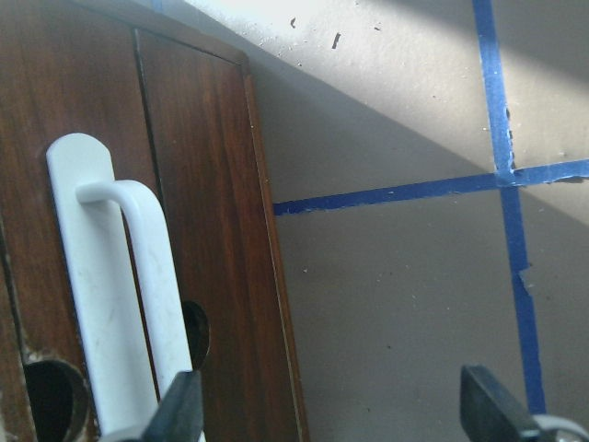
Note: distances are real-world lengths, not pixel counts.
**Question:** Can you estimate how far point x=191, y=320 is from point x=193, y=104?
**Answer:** 4.8 inches.

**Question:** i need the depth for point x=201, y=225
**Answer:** 9.5 inches.

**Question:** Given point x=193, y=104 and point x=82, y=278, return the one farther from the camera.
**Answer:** Point x=193, y=104.

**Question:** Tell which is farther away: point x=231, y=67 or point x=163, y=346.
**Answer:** Point x=231, y=67.

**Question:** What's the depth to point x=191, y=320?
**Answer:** 9.0 inches.

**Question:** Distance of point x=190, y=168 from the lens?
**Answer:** 9.3 inches.

